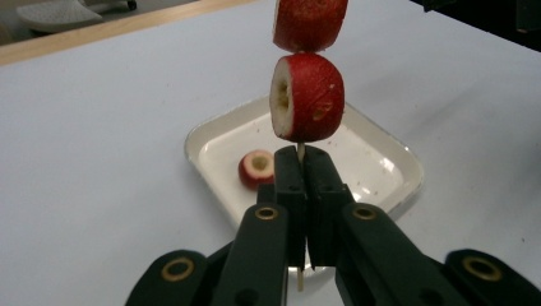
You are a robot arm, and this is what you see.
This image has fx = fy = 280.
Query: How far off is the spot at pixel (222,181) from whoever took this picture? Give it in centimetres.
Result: The spot at pixel (222,181) is at a depth of 21.7 cm.
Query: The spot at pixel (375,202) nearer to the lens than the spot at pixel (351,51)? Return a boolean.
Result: true
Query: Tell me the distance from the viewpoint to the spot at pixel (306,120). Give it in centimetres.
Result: From where the picture was taken, the spot at pixel (306,120) is about 7.2 cm away.
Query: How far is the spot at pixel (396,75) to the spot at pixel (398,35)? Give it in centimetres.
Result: Straight-line distance, the spot at pixel (396,75) to the spot at pixel (398,35): 10.7 cm.
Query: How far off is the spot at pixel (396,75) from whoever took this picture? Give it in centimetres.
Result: From the viewpoint of this photo, the spot at pixel (396,75) is 32.6 cm away.
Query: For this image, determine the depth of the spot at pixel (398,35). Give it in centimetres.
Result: The spot at pixel (398,35) lies at roughly 39.2 cm from the camera.
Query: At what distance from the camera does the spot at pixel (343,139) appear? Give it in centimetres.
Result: The camera is separated from the spot at pixel (343,139) by 25.1 cm.
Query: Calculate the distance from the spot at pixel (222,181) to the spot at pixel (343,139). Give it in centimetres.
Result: The spot at pixel (222,181) and the spot at pixel (343,139) sit about 11.5 cm from each other.
